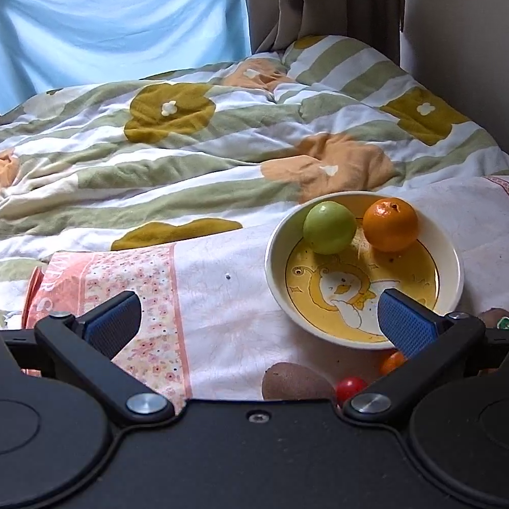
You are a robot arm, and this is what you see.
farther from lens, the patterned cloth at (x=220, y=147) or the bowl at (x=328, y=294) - the patterned cloth
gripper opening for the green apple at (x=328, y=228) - 5.3 cm
